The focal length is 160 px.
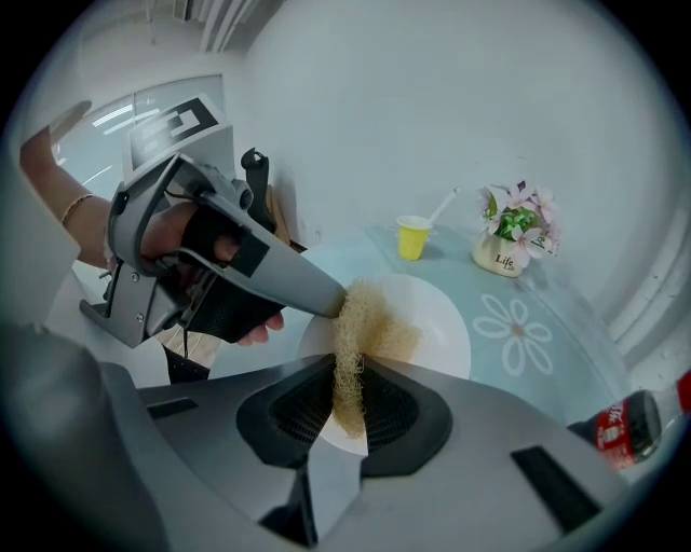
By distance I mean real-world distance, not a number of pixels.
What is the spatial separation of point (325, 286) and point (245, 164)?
1.710m

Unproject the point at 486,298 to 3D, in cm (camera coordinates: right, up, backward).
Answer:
(24.0, -4.0, -22.7)

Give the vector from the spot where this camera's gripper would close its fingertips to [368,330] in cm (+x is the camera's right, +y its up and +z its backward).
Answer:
(2.4, 1.2, -0.9)

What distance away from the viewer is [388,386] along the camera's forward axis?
0.231ft

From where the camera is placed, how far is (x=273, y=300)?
0.084 m

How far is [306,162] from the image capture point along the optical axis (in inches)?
42.78

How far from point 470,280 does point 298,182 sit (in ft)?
4.735

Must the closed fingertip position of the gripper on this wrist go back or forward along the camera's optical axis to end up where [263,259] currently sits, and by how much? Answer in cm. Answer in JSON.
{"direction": "back", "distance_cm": 3.1}

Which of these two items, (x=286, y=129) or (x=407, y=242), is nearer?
(x=407, y=242)

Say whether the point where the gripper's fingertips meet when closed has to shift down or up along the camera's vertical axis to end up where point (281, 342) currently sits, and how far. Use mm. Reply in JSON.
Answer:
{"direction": "down", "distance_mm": 33}

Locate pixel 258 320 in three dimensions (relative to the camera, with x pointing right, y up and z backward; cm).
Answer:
(-6.4, -3.4, -10.9)

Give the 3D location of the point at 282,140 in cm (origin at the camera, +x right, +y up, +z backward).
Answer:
(-56.2, 118.9, -115.0)

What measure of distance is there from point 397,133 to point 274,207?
145.6cm

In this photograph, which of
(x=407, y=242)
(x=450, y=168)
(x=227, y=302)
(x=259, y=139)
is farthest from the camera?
(x=259, y=139)

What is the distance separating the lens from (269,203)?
1567mm

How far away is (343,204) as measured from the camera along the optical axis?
3.395 ft

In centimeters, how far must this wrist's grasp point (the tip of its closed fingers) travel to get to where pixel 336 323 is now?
1.9

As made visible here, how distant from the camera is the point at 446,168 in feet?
1.737

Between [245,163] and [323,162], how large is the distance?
0.801m

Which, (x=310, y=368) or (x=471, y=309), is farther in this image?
(x=471, y=309)

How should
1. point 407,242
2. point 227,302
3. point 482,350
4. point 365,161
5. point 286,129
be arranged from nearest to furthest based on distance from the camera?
point 227,302 < point 482,350 < point 407,242 < point 365,161 < point 286,129

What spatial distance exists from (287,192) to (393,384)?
1.751 metres

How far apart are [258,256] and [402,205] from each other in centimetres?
82.1

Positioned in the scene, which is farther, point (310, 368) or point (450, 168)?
point (450, 168)

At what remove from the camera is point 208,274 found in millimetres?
104

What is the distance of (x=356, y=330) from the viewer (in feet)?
0.362

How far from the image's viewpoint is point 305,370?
0.081 m
